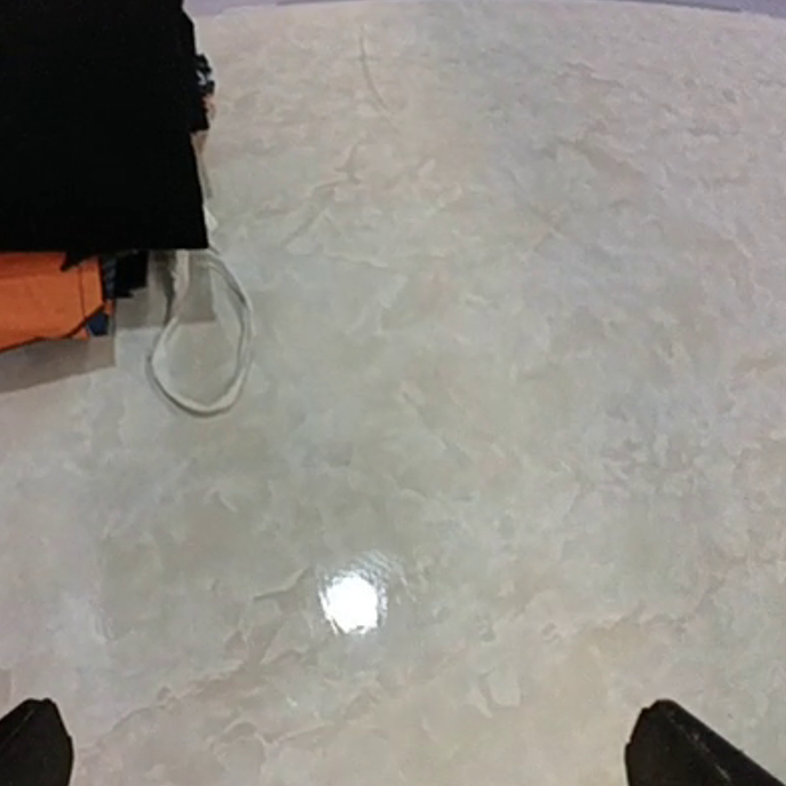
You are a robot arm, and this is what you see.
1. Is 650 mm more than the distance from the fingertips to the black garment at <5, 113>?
Yes
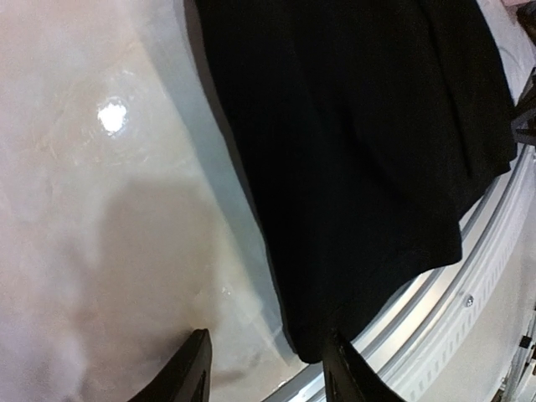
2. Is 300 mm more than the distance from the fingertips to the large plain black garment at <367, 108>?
Yes
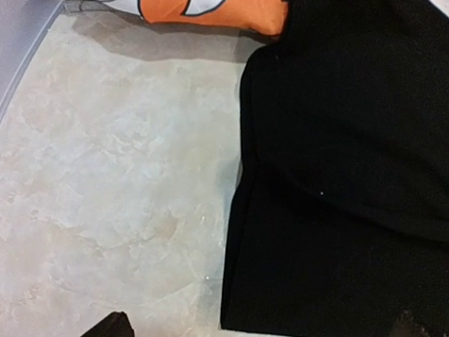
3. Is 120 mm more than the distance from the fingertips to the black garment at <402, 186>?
No
